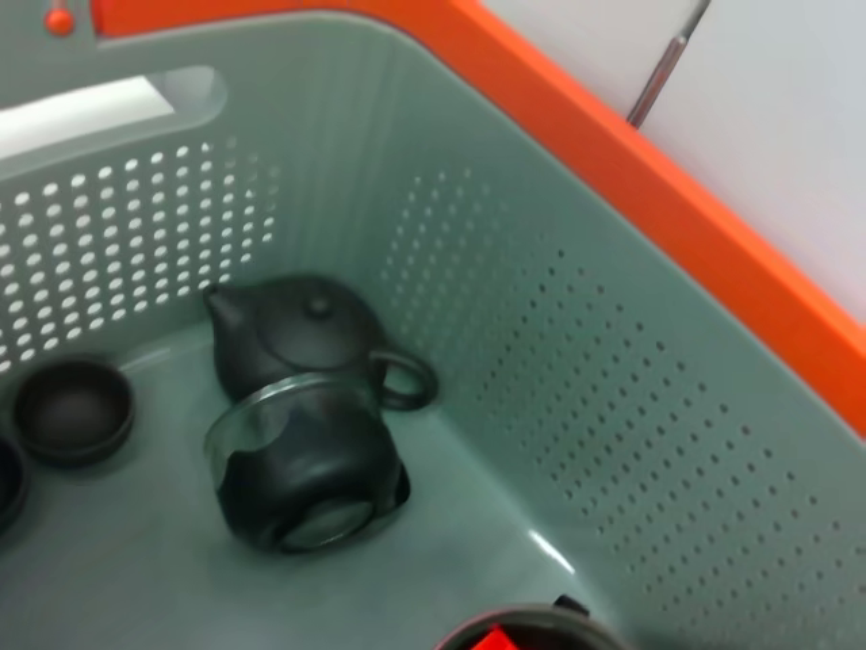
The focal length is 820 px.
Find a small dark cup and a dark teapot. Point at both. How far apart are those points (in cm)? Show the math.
Small dark cup: at (73, 409), depth ≈ 35.5 cm
Dark teapot: at (284, 328), depth ≈ 36.2 cm
Difference in the image plane ≈ 9.5 cm
Depth difference = 36.2 - 35.5 = 0.7 cm
Straight-line distance = sqrt(difference in the image plane^2 + depth difference^2) = sqrt(9.5^2 + 0.7^2) = 9.5 cm
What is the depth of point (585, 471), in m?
0.355
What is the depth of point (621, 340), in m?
0.308
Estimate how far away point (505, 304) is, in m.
0.347
